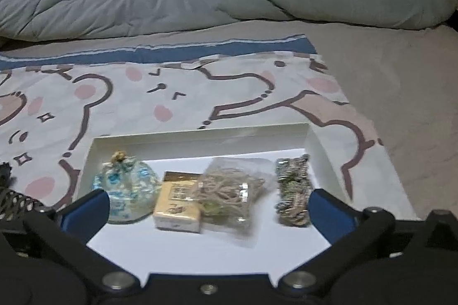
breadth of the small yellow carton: 49 millimetres
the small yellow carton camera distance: 357 millimetres
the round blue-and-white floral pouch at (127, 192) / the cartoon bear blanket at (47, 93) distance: 329 millimetres
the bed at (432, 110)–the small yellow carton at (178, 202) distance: 562 millimetres
